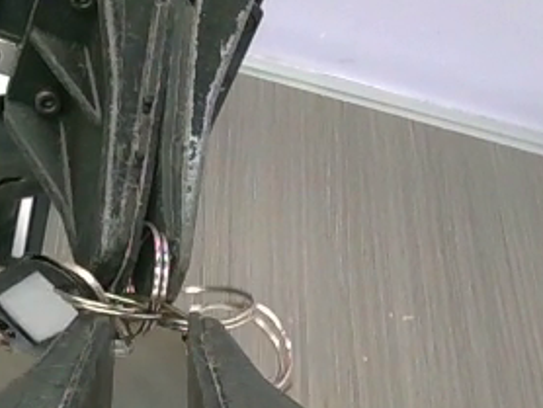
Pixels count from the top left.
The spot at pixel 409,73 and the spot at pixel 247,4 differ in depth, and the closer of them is the spot at pixel 247,4.
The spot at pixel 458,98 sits 93.8 centimetres from the camera.
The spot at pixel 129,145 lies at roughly 16.3 centimetres from the camera.
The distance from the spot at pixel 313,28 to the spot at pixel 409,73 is 13.2 centimetres.
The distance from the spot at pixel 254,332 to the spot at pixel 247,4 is 48.3 centimetres.
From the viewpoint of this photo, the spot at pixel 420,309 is 72.0 centimetres away.
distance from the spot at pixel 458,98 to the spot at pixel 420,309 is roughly 32.0 centimetres
